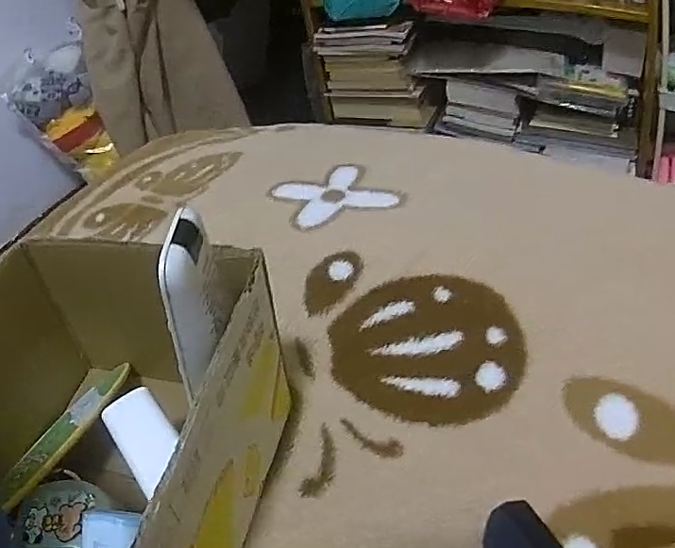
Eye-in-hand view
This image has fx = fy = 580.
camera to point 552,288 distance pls 36.4 cm
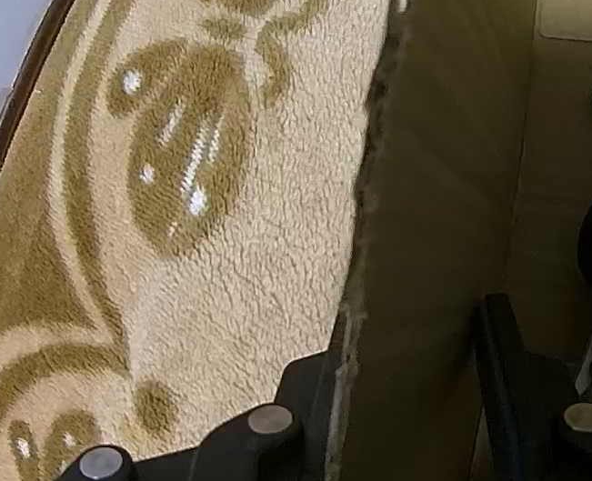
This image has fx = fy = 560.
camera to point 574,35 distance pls 14.9 cm
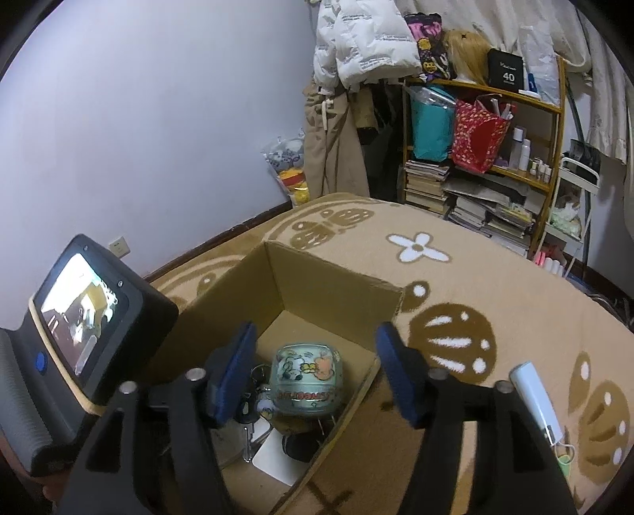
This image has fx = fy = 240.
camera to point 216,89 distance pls 84.7 cm
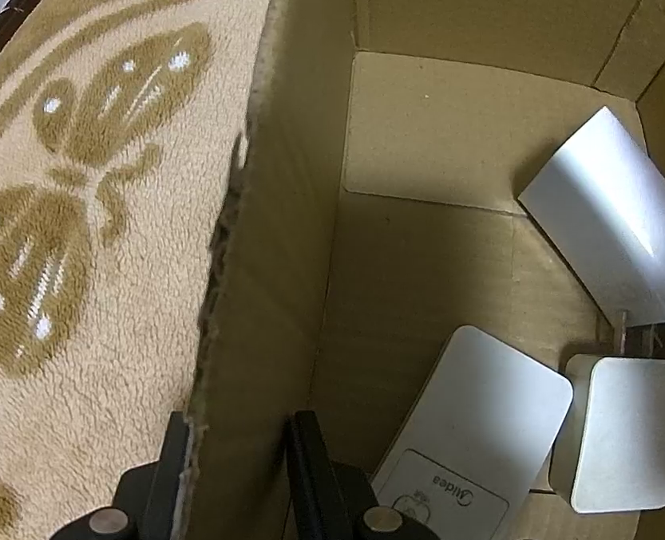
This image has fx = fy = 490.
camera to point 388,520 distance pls 7.6 cm
